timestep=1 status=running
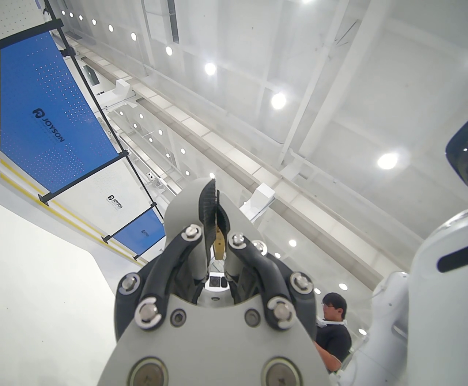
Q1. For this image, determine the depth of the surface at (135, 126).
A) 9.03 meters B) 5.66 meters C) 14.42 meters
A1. A

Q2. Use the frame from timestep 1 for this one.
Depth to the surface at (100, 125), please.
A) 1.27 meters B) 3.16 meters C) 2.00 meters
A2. C

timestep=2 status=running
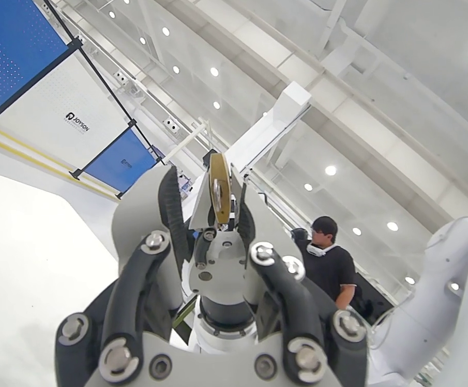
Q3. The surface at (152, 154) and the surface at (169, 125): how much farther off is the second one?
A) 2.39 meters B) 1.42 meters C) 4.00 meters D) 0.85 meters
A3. A

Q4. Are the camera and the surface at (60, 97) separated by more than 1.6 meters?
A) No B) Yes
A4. B

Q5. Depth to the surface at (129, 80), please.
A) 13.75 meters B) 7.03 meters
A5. B

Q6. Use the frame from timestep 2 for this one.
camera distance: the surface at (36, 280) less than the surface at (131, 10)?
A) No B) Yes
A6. B

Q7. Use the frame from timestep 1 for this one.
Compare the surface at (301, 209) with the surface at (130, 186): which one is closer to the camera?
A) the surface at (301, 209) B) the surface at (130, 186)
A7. B

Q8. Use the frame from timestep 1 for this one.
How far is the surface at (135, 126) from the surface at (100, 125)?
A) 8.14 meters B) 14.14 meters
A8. A

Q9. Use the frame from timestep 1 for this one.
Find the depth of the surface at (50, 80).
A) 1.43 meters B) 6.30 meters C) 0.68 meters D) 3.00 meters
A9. A

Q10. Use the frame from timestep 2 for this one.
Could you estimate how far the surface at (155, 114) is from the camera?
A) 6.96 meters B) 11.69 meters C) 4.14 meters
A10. A

